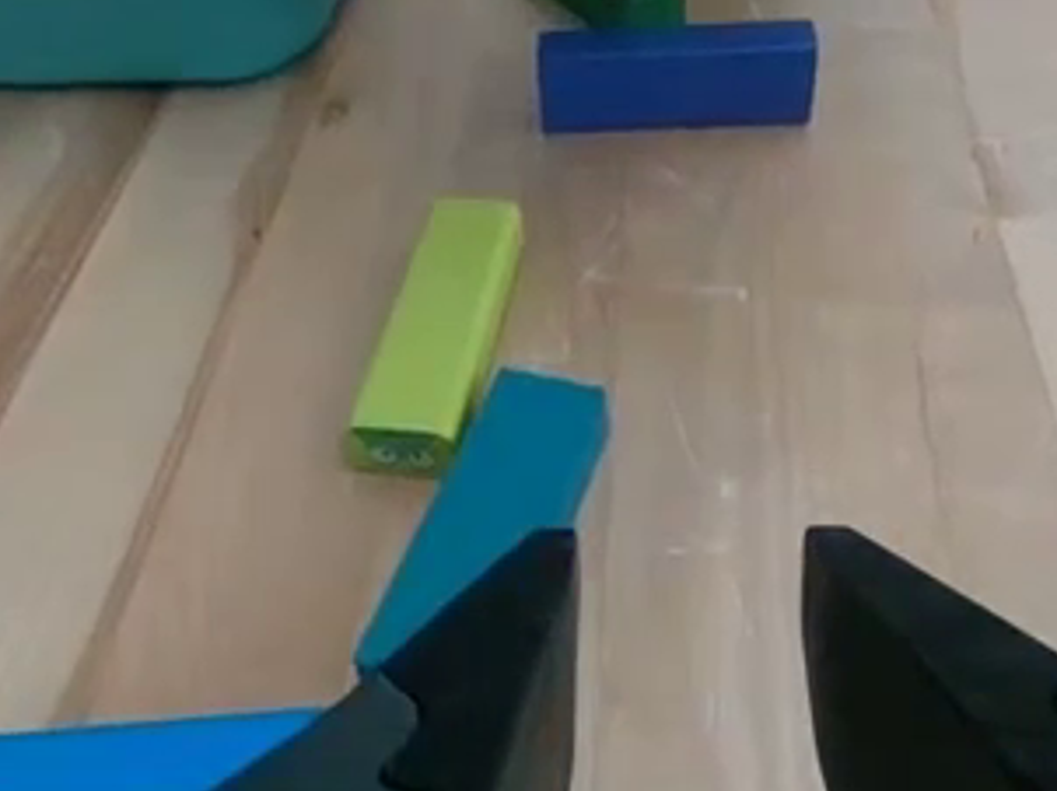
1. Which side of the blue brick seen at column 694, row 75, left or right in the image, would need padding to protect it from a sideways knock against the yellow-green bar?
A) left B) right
A)
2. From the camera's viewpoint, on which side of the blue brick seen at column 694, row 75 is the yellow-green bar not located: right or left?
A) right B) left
A)
